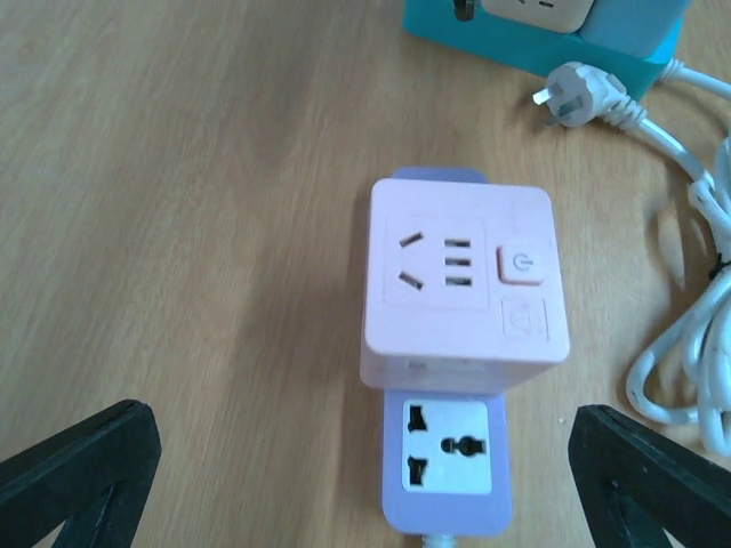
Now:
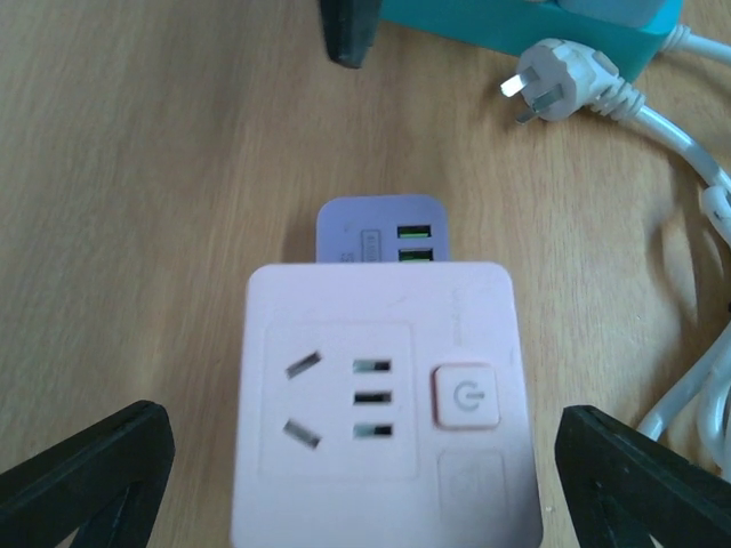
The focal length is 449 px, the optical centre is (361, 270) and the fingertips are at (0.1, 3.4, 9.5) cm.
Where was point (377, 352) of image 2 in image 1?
[460, 235]
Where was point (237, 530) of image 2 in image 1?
[369, 332]
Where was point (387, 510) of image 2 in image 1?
[468, 328]
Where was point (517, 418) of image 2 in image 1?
[554, 279]
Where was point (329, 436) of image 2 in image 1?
[429, 283]
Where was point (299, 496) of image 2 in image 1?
[410, 316]
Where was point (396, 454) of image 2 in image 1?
[474, 296]
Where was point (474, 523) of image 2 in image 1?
[526, 339]
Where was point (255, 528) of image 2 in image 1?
[381, 332]
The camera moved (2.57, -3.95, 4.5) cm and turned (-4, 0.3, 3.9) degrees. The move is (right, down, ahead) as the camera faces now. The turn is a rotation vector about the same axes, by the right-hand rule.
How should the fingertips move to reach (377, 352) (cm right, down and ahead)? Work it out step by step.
Same point in image 1: (460, 235)
Lens distortion: small
Corrected for the turn = (460, 235) rotated by (4, -0.3, -3.9) degrees = (455, 197)
Disparity in y = 197 - 352 = -155 px
Pixels from centre = 197 - 270 = -73 px
Depth = (focal length × move down - pixels from centre × move ahead) / disparity = (449 × (-3.95) - (-73) × 4.5) / (-155) = (-1773.55 - (-328.5)) / (-155) = -1445.05 / (-155) = 9.3 cm
Right of the camera = (x - centre x) × depth / focal length = (377 - 361) × 9.3 / 449 = 0.3 cm
Down from the camera = (y - centre y) × depth / focal length = (352 - 270) × 9.3 / 449 = 1.7 cm
Offset = (right, down, depth) - fingertips = (0.3, 1.7, 9.3) - (0.1, 3.4, 9.5) = (0.2, -1.7, -0.2) cm
Between the fingers? maybe
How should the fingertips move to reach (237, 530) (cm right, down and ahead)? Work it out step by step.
Same point in image 1: (369, 332)
Lens distortion: small
Corrected for the turn = (369, 332) rotated by (4, -0.3, -3.9) degrees = (370, 300)
Disparity in y = 300 - 530 = -230 px
Pixels from centre = 300 - 270 = 30 px
Depth = (focal length × move down - pixels from centre × move ahead) / disparity = (449 × (-3.95) - 30 × 4.5) / (-230) = (-1773.55 - 135) / (-230) = -1908.55 / (-230) = 8.3 cm
Right of the camera = (x - centre x) × depth / focal length = (237 - 361) × 8.3 / 449 = -2.3 cm
Down from the camera = (y - centre y) × depth / focal length = (530 - 270) × 8.3 / 449 = 4.8 cm
Offset = (right, down, depth) - fingertips = (-2.3, 4.8, 8.3) - (0.1, 3.4, 9.5) = (-2.4, 1.4, -1.2) cm
Between the fingers? maybe
